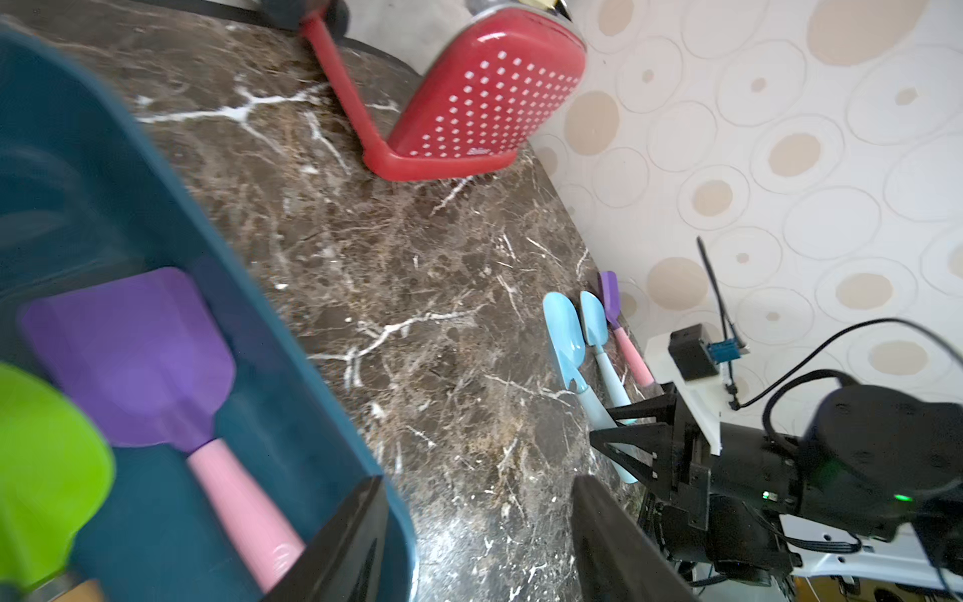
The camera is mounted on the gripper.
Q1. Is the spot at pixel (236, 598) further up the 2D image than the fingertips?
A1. No

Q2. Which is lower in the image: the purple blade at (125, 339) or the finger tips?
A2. The finger tips

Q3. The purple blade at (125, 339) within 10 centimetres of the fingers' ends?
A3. No

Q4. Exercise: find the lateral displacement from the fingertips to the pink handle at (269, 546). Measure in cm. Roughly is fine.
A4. left by 11

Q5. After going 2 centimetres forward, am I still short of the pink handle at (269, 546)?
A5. Yes

